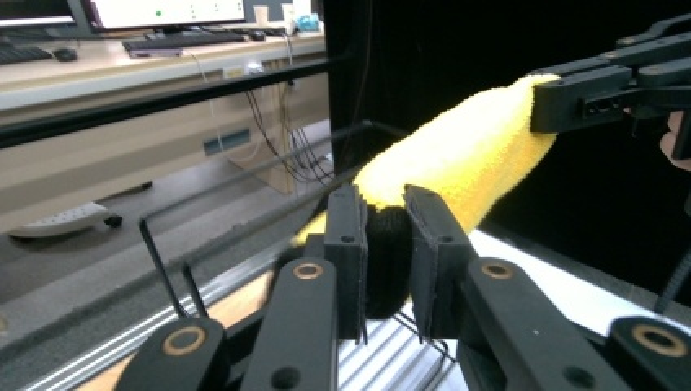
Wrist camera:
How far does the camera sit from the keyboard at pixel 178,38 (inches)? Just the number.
55.5
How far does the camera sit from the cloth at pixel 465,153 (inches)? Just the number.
5.6
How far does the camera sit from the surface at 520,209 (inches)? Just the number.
46.9
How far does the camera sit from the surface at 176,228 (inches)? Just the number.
62.6
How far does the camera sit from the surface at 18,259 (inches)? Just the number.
55.6
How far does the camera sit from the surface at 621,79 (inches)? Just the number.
6.0
